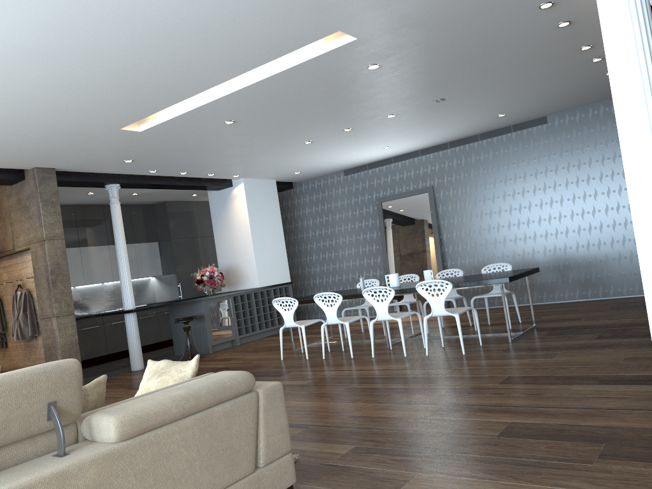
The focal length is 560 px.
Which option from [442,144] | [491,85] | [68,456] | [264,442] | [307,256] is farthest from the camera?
[307,256]

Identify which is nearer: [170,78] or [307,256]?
[170,78]

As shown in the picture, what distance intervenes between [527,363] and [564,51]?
10.7ft

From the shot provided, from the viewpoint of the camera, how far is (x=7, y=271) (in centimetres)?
820

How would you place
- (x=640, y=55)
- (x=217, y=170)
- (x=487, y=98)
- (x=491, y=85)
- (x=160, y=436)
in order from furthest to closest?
(x=217, y=170)
(x=487, y=98)
(x=491, y=85)
(x=160, y=436)
(x=640, y=55)

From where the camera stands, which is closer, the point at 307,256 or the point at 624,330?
the point at 624,330

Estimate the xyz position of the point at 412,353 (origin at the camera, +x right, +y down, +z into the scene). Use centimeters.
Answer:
(101, 126, 656)

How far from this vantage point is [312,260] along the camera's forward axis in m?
12.0

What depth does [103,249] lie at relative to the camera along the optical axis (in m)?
11.0

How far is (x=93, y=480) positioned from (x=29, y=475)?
22 cm

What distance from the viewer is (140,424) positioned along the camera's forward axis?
2.29 metres

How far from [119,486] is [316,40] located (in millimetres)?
3649

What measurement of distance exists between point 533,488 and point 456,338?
457 cm

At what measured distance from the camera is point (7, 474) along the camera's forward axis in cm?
203

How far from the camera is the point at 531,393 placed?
4154mm

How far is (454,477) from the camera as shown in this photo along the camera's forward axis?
9.41ft

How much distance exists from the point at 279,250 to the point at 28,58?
717cm

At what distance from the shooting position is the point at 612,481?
2562 mm

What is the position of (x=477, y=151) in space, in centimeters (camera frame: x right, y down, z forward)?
(261, -161, 975)

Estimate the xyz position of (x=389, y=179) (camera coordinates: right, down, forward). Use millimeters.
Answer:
(1210, -1246, 10783)

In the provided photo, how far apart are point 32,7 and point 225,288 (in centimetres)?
784

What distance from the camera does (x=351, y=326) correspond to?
1019 centimetres

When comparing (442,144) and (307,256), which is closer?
(442,144)
